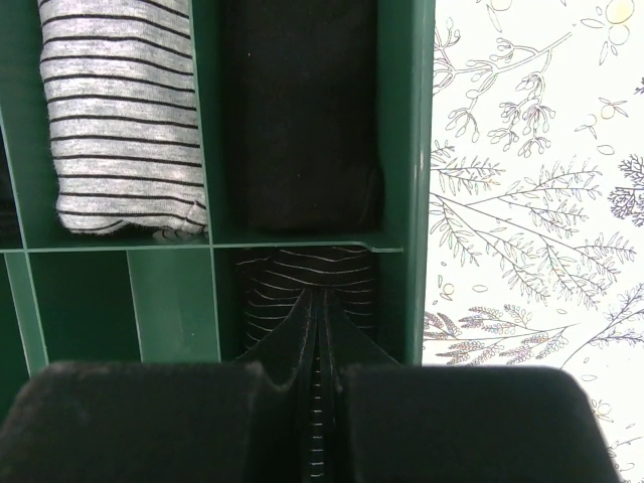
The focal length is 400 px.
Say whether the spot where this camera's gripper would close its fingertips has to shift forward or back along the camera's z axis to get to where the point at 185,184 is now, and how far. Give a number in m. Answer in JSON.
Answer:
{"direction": "back", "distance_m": 0.019}

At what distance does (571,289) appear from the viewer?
20.6 cm

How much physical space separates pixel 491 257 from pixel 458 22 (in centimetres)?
11.2

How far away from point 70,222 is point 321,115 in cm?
9.0

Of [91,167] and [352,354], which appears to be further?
[91,167]

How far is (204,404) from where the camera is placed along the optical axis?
3.2 cm

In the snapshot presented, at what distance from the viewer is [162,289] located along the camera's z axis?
19.8 cm

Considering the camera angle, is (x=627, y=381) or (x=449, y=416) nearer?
(x=449, y=416)

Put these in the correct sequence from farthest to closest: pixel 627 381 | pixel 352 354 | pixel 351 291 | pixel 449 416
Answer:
1. pixel 627 381
2. pixel 351 291
3. pixel 352 354
4. pixel 449 416

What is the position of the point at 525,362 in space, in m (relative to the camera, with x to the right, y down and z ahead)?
(0.111, 0.064, 0.215)

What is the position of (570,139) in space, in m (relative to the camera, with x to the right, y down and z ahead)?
(0.119, -0.051, 0.188)

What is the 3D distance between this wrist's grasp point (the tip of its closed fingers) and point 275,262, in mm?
21

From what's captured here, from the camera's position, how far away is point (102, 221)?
0.127 m

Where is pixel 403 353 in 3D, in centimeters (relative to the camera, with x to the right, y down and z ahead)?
(2.5, 3.3, 12.2)

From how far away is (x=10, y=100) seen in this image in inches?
4.68

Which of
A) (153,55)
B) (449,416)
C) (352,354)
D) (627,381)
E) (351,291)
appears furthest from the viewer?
(627,381)

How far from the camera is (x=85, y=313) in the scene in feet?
0.511

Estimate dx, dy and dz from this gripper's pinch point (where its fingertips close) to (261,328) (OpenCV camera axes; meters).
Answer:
(-0.023, 0.013, 0.006)

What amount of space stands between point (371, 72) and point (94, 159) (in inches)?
3.78

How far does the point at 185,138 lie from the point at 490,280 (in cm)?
16.0

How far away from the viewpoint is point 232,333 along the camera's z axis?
0.148m

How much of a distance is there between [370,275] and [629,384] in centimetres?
18.2

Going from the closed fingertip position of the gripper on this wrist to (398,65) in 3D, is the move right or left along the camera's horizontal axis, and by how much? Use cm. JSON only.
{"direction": "right", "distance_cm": 2.4}

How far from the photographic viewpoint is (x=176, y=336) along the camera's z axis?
203 millimetres

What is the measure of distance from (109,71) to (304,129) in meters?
0.062

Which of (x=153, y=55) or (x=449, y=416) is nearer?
(x=449, y=416)

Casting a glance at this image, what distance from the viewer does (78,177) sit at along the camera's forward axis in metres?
0.125
